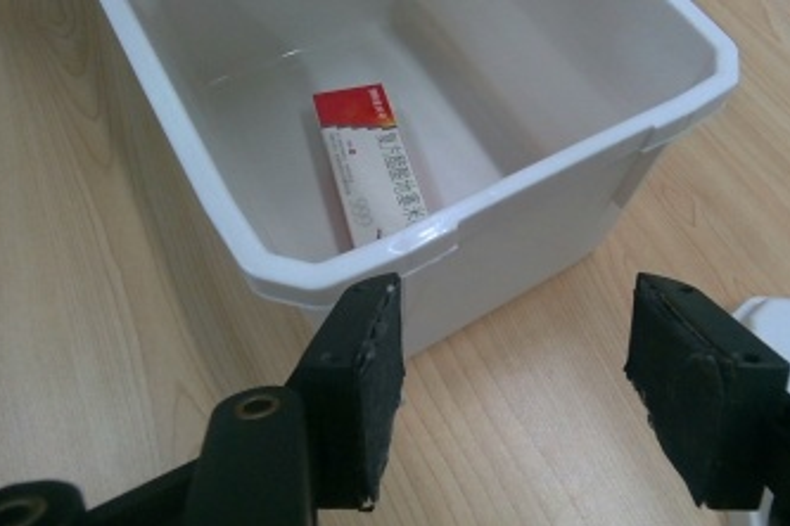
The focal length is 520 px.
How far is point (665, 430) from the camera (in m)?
0.088
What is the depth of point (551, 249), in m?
0.231
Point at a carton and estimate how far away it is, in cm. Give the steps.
Pixel: (378, 159)
Edges: (332, 171), (403, 152)
Size in pixels = sqrt((403 - 332)^2 + (171 - 152)^2) = 73 px
True size ≈ 3.9 cm
Depth = focal length * true size / size in pixels = 520 * 3.9 / 73 = 27.8 cm
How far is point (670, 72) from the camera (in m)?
0.200
